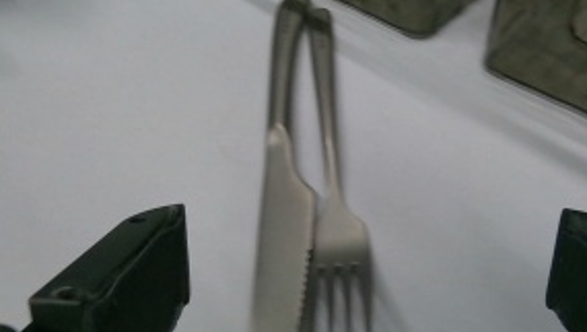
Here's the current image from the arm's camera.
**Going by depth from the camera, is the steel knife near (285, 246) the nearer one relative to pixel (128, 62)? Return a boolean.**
true

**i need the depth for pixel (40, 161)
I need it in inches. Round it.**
9

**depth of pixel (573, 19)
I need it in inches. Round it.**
6

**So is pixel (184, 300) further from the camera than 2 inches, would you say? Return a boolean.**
true

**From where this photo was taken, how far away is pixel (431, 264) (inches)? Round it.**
6

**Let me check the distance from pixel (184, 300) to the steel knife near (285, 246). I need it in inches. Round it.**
3

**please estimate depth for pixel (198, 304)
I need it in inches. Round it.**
6

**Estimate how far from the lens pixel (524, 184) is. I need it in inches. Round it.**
6

